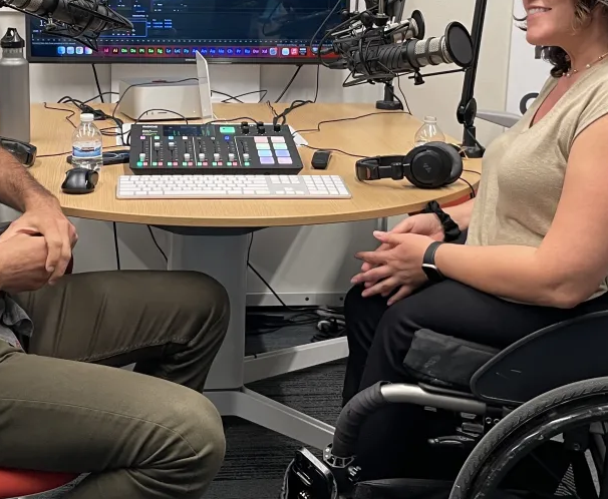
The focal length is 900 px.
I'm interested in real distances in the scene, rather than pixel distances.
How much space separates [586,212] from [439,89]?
1.54m

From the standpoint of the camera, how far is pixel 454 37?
1.71m

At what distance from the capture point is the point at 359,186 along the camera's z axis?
1799 mm

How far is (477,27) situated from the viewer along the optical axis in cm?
203

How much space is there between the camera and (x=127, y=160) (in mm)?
1857

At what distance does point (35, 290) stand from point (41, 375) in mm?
280

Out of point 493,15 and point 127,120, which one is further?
point 493,15

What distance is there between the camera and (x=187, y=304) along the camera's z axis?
167 centimetres

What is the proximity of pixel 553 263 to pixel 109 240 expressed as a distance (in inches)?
67.9

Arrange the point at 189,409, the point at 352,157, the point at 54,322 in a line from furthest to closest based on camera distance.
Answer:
1. the point at 352,157
2. the point at 54,322
3. the point at 189,409

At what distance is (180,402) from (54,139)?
0.96 meters

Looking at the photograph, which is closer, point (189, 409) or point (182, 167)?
point (189, 409)

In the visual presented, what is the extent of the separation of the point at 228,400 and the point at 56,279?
70cm

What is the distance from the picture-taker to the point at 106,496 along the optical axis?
1.32 m

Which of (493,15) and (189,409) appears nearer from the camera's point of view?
(189,409)

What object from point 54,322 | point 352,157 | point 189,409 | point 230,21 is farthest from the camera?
point 230,21

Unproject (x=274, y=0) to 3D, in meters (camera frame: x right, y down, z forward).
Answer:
(-0.08, -0.68, 2.42)

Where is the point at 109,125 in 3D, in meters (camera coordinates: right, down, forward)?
(-0.49, -0.31, 2.21)

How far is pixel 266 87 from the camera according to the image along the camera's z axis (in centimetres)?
269

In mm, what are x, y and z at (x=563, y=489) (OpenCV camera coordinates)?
(424, 393, 1585)

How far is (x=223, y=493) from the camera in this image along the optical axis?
6.90ft

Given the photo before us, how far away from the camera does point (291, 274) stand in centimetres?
302

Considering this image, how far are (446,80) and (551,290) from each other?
153 cm
